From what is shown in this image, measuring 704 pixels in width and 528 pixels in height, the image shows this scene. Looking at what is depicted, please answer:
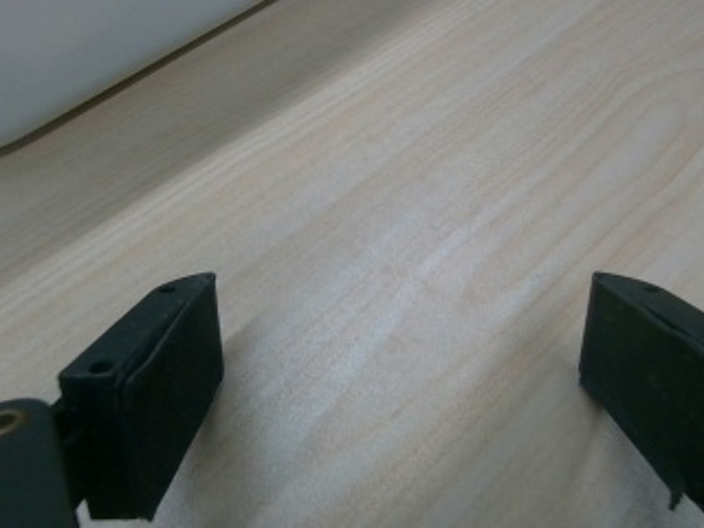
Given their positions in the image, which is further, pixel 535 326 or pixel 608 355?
pixel 535 326

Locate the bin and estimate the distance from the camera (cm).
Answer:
(34, 67), 12.4 cm

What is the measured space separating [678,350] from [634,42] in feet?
0.502

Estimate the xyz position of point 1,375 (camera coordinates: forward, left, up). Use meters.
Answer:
(0.106, 0.076, -0.024)

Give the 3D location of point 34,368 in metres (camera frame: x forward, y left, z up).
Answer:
(0.106, 0.070, -0.023)

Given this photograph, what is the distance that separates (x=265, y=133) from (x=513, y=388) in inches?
3.92

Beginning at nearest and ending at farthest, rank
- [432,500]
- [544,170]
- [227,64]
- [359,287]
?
1. [432,500]
2. [359,287]
3. [544,170]
4. [227,64]

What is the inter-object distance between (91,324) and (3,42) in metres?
0.071

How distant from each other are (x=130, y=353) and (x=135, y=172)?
0.087 meters

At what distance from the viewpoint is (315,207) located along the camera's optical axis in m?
0.130

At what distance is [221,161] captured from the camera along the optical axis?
0.138 metres

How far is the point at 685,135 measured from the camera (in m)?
0.147

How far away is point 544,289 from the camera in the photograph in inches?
4.64

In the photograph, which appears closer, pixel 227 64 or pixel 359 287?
pixel 359 287

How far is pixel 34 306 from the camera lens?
11.4cm

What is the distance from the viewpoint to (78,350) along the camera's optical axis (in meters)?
0.109

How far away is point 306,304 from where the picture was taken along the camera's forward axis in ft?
0.376

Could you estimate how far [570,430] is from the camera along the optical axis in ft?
0.329
